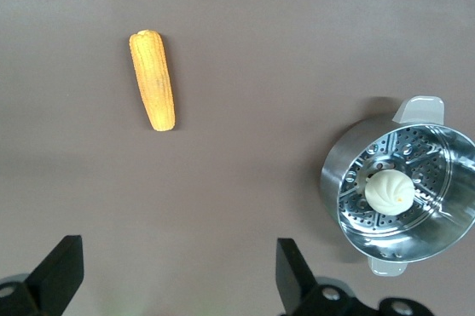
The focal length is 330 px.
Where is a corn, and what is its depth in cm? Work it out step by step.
Location: (146, 43)
Endpoints: (143, 31), (163, 130)
Span in pixels = √((163 - 143)² + (130 - 31)²) = 101 px
Real span ≈ 15.3 cm
Depth = focal length · real span / span in pixels = 330 · 15.3 / 101 = 50.0 cm
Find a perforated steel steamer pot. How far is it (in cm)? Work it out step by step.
Location: (411, 141)
Endpoints: (362, 121), (449, 246)
Span in pixels = √((449 - 362)² + (246 - 121)²) = 152 px
Real span ≈ 25.2 cm
Depth = focal length · real span / span in pixels = 330 · 25.2 / 152 = 54.7 cm
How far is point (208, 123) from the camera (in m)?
0.555
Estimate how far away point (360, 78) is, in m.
0.539
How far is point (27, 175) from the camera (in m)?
0.573
